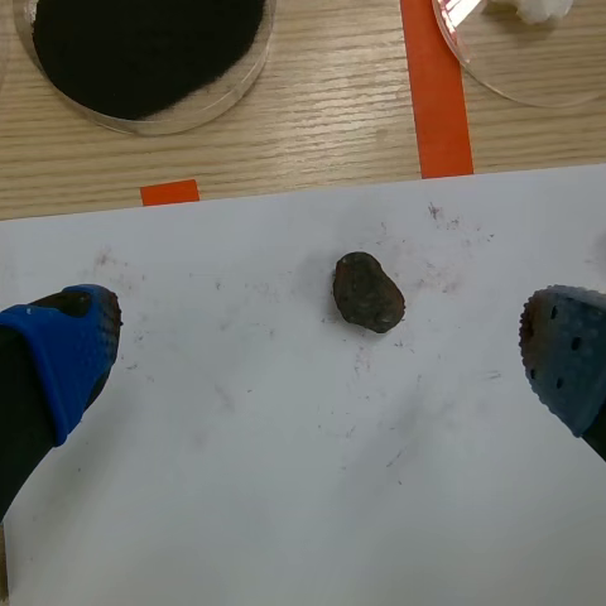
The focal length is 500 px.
(1) Give me the width of the mineral, please. Measure in cm. A rough figure will do. Answer in JSON.
Solution: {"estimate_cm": 3}
(2) I'd like to know the distance between the mineral located at column 368, row 292 and the white paper located at column 250, row 481. Measure in cm. A rough figure will do. Answer in JSON.
Solution: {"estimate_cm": 8}
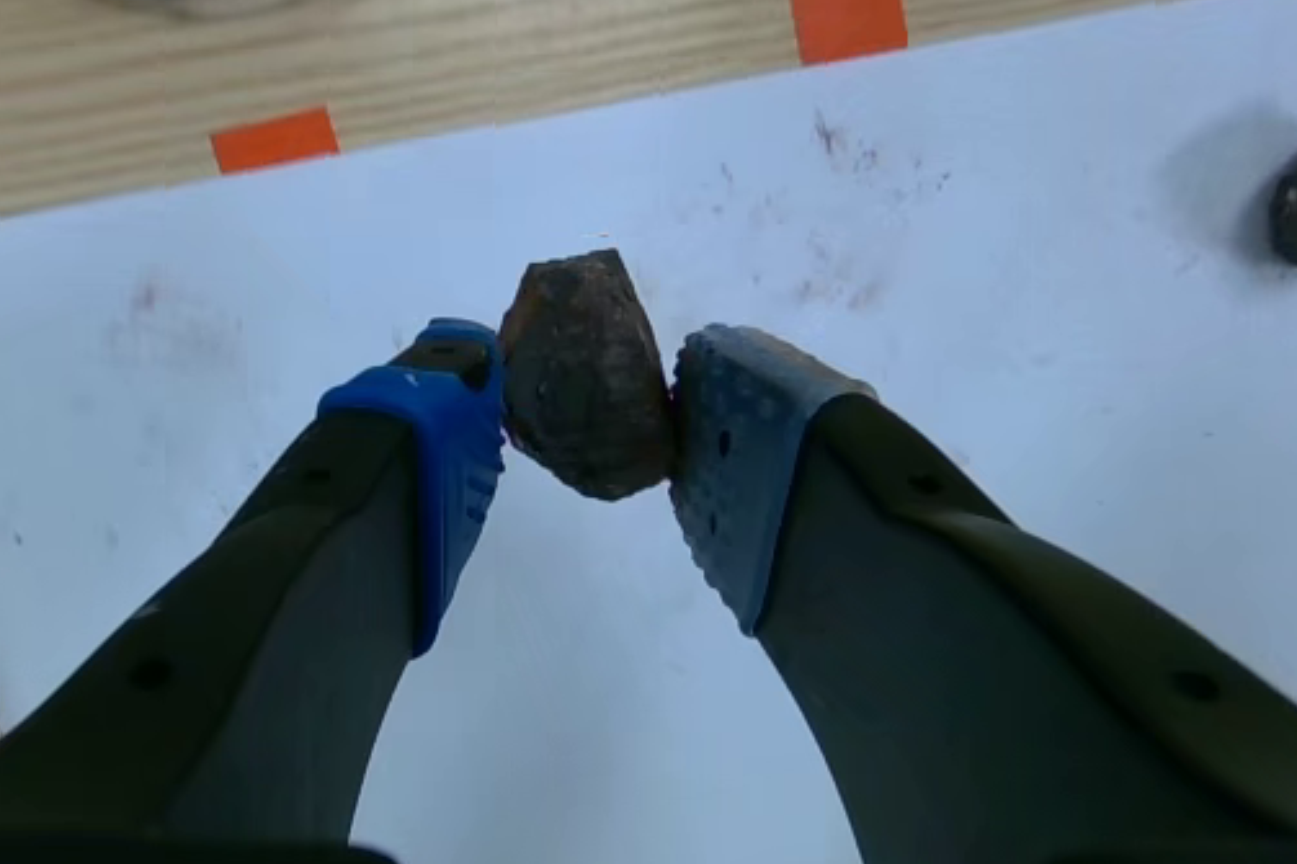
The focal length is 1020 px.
(3) Give me the width of the brown mineral, please. Measure in cm. A rough figure will do. Answer in JSON.
Solution: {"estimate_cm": 2}
